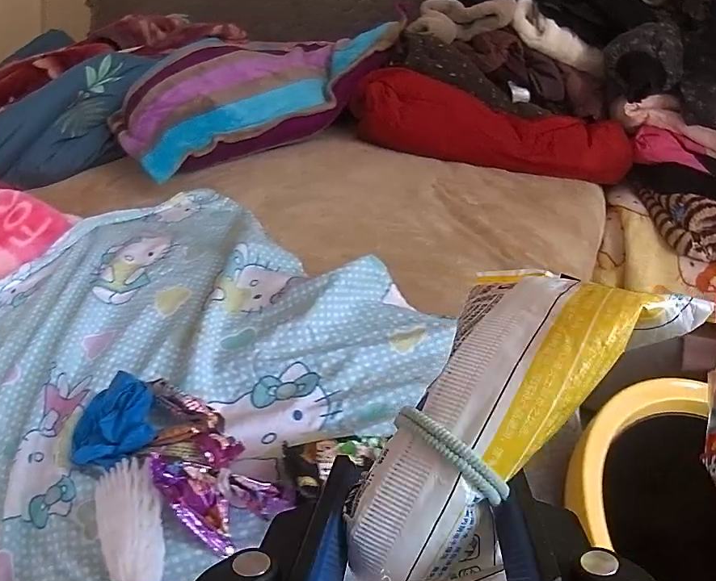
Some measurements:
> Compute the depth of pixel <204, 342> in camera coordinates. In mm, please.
About 354 mm
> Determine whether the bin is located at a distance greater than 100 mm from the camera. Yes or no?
Yes
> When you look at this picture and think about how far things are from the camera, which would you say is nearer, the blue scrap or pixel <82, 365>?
The blue scrap
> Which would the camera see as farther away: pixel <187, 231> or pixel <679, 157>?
Pixel <679, 157>
